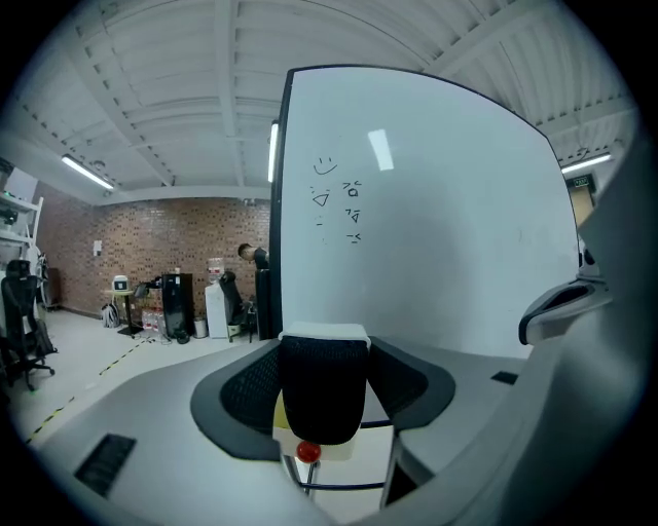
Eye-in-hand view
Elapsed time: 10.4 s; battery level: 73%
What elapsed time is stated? 10.4 s
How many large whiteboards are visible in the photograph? One whiteboard
quick q: the point at pixel (323, 386) farther from cam than point (219, 222)? Answer yes or no. no
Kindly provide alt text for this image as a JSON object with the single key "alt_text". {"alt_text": "Wide-angle view of a room with a brick wall, a white beamed ceiling and a large whiteboard bearing simple face doodles."}
What's the depth of point (334, 311) in this frame? (Unit: millimetres) The depth is 231 mm.
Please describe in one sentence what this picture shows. A fisheye view of an indoor workspace shows a large whiteboard with small face-like drawings, a black and white object with a red round part in the foreground, and a brick wall with assorted equipment in the background.
I need to know if point (410, 310) is closer than 500 mm to the camera. Answer yes or no. yes
